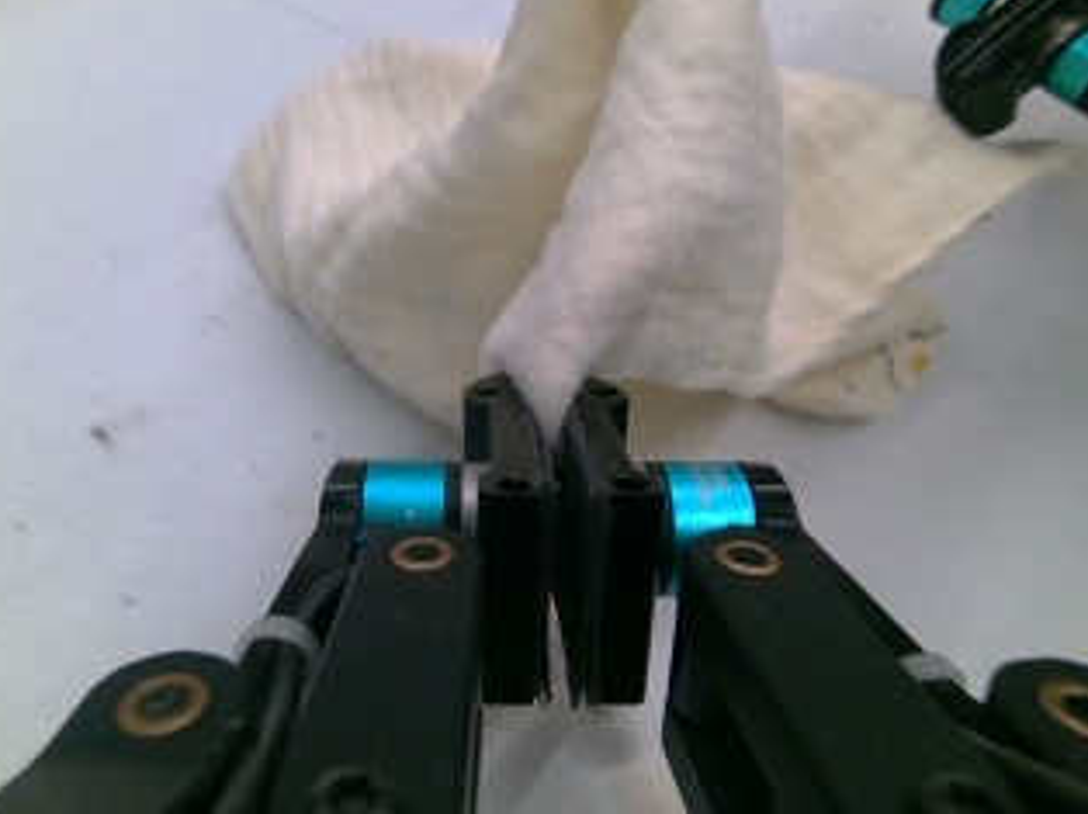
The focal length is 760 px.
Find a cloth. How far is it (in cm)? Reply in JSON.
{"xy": [580, 202], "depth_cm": 10.9}
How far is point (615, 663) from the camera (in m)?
0.081
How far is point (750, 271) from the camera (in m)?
0.130
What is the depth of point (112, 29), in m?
0.277
